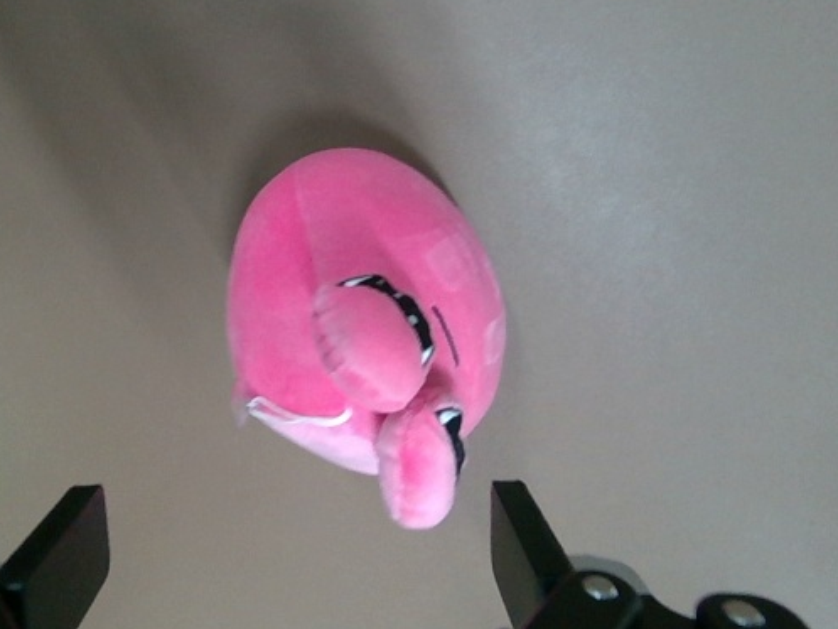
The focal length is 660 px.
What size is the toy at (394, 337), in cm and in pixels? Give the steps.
Physical span ≈ 16.8 cm
Endpoints: (241, 226), (488, 405)
Span in the image = sqrt((488 - 241)^2 + (405 - 226)^2) = 305 px
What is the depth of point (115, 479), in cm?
52.5
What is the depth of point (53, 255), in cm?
48.2
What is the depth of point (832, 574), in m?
0.434
